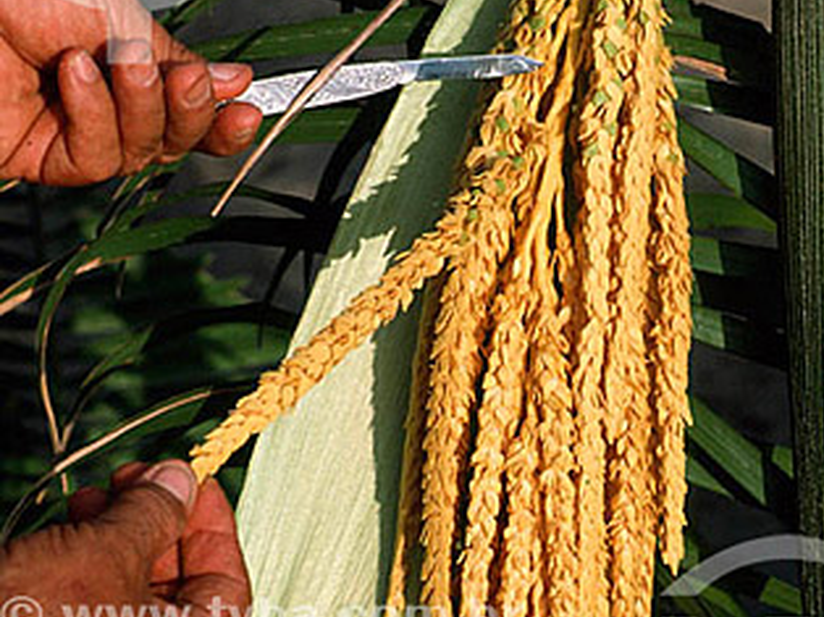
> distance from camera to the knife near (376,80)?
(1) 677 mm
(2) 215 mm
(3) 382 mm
(1) 677 mm
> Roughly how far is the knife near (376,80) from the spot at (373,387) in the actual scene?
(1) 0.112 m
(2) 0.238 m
(1) 0.112 m
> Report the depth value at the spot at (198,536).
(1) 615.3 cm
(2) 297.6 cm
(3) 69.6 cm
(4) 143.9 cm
(3) 69.6 cm
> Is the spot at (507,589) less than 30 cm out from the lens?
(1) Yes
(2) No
(2) No
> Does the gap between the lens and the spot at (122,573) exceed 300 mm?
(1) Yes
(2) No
(1) Yes
